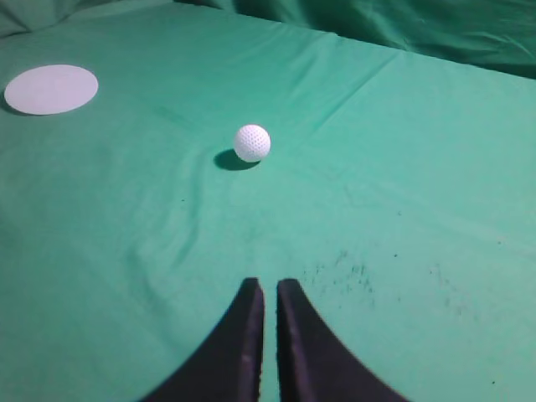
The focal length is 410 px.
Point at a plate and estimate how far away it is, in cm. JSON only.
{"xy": [50, 89], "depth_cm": 56.7}
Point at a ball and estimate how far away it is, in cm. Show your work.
Location: (252, 141)
Edge pixels: (252, 124), (252, 162)
Span in pixels = 162 − 124 = 38 px
Physical span ≈ 4.1 cm
Distance = focal length × physical span / span in pixels = 410 × 4.1 / 38 = 44.2 cm
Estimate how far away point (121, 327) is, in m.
0.305
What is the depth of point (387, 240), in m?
0.363
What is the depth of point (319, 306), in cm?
31.5
